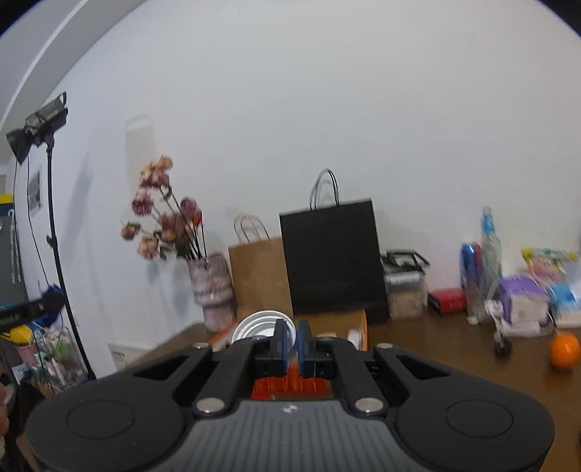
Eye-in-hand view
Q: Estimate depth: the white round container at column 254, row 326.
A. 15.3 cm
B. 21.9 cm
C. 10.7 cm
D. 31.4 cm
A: A
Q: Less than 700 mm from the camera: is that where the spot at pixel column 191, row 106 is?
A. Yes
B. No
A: B
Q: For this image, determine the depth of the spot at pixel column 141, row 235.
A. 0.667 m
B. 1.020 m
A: B
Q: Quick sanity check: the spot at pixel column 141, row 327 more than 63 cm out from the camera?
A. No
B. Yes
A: B
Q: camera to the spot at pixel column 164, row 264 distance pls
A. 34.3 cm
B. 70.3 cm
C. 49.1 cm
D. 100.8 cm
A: D
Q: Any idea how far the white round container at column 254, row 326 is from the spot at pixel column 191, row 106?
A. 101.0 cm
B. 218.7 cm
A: A
